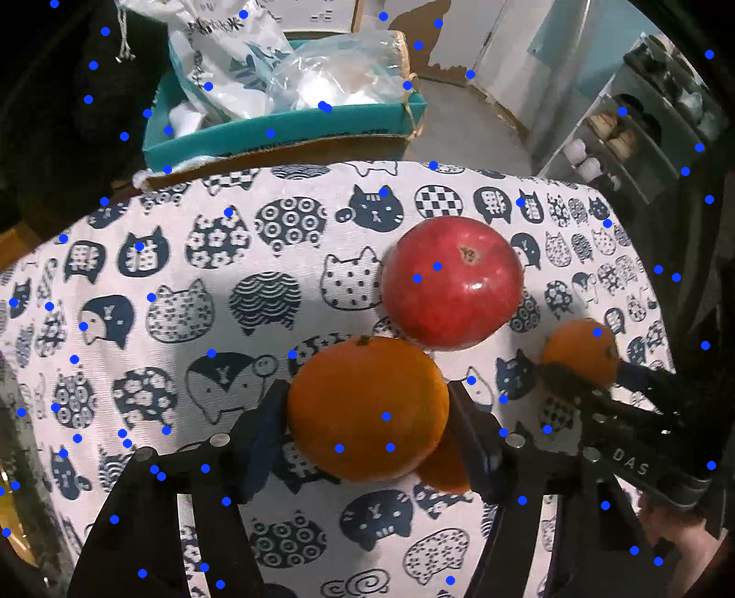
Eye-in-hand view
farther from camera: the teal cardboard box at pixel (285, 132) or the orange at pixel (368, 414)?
teal cardboard box
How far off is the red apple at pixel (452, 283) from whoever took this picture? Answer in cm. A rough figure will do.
12
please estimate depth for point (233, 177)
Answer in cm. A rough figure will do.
15
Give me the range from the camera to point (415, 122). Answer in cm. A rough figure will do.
31
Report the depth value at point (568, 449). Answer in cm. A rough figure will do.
16
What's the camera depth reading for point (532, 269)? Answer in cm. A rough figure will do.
21
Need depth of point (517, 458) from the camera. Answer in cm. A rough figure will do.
6
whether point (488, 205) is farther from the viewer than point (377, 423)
yes
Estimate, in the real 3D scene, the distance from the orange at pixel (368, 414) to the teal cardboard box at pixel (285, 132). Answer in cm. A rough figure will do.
30
